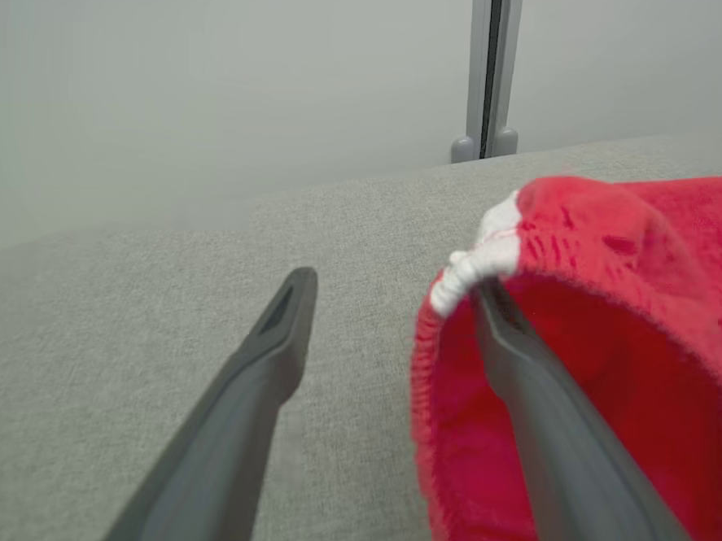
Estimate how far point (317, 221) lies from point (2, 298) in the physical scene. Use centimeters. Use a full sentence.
The Euclidean distance from point (2, 298) to point (317, 221) measures 21.3 cm.

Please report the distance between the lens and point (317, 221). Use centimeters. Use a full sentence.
Seen from the camera, point (317, 221) lies at a depth of 29.3 cm.

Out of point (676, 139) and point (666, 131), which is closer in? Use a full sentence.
Of point (666, 131) and point (676, 139), the one nearer the lens is point (676, 139).

